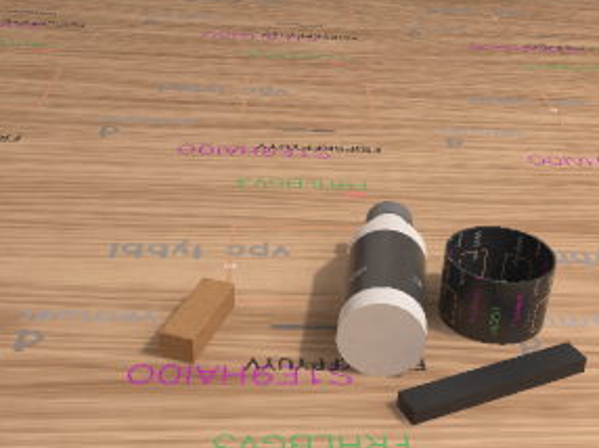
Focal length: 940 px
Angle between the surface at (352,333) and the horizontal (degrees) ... 90
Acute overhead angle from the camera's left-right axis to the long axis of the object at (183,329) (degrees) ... 71
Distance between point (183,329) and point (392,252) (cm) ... 12
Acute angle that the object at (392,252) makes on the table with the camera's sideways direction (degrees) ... 83
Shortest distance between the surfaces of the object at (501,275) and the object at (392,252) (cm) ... 1
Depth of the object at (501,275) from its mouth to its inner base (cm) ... 4
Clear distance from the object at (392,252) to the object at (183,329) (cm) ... 6
